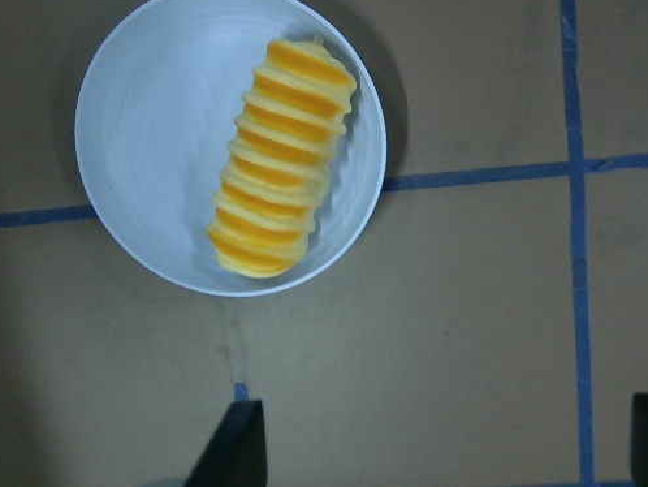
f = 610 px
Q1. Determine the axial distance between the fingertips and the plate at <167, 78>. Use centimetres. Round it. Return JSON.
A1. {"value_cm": 25}

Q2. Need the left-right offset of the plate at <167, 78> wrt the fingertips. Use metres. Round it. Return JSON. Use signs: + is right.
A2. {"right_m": -0.17}

